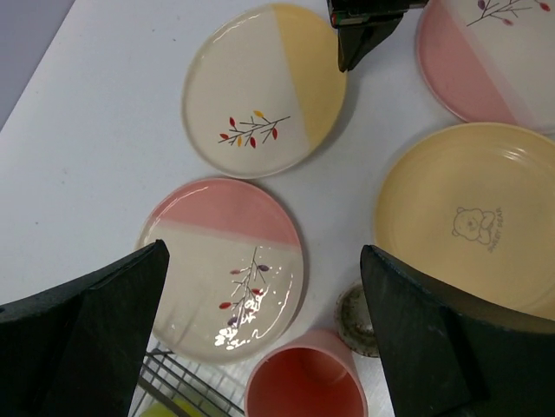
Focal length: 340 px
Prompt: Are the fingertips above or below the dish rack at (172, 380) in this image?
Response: above

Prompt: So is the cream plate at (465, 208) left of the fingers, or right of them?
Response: right

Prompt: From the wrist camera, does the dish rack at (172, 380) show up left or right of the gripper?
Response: left

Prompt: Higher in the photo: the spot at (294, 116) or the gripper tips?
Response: the spot at (294, 116)

